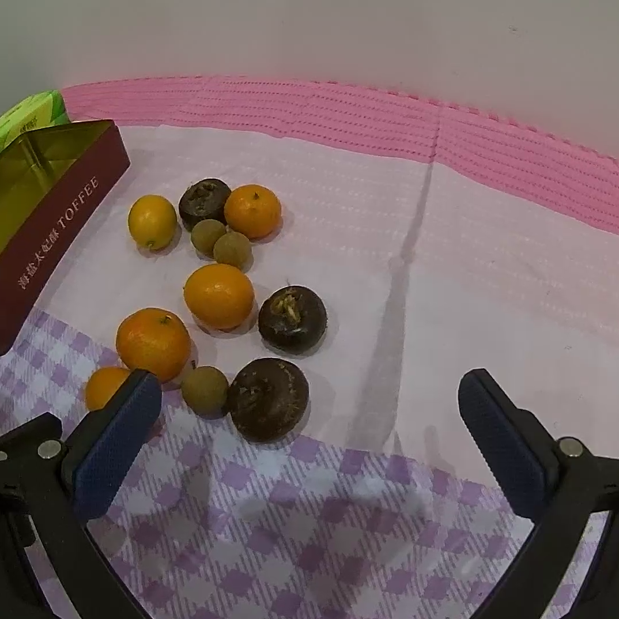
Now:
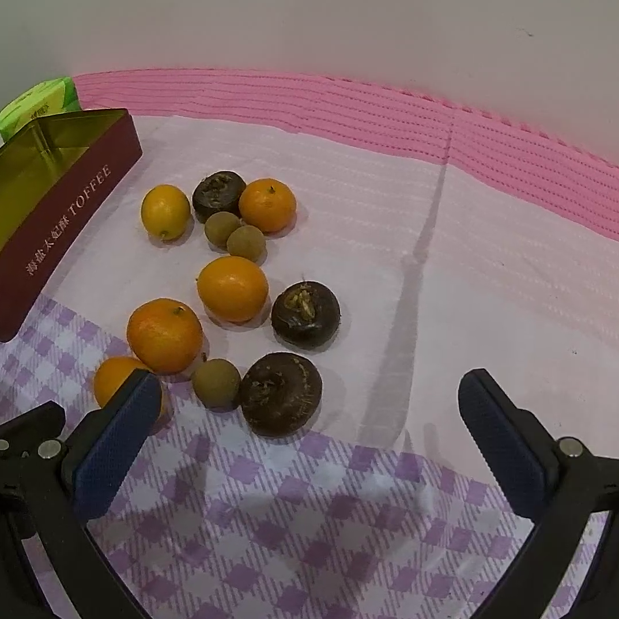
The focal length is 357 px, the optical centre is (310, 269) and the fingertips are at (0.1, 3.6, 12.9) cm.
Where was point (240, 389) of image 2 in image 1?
[228, 396]
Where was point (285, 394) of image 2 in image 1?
[272, 400]
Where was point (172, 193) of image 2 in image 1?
[158, 203]
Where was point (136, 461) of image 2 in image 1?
[132, 468]
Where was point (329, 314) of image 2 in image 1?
[315, 319]
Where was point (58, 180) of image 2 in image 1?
[47, 193]
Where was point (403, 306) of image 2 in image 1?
[390, 308]
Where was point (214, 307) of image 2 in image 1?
[201, 315]
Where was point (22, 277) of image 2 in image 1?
[15, 290]
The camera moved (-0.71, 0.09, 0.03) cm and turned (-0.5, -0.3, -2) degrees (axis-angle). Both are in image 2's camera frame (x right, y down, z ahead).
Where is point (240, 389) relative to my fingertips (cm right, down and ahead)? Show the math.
Same point in image 1: (228, 396)
Lens distortion: too large to triangulate
Depth ≈ 16.0 cm
Right of the camera ≈ -3.3 cm
Down from the camera ≈ 5.7 cm
From the fingertips = (right, down, depth) − fingertips = (-3.3, 5.7, 16.0) − (0.1, 3.6, 12.9) = (-3.4, 2.1, 3.1) cm
Is that point where the fingertips would close? no
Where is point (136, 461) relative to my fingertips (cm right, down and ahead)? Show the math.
Same point in image 1: (132, 468)
Lens distortion: too large to triangulate
Depth ≈ 15.0 cm
Right of the camera ≈ -9.0 cm
Down from the camera ≈ 10.0 cm
From the fingertips = (right, down, depth) − fingertips = (-9.0, 10.0, 15.0) − (0.1, 3.6, 12.9) = (-9.1, 6.4, 2.1) cm
Is that point where the fingertips would close? no
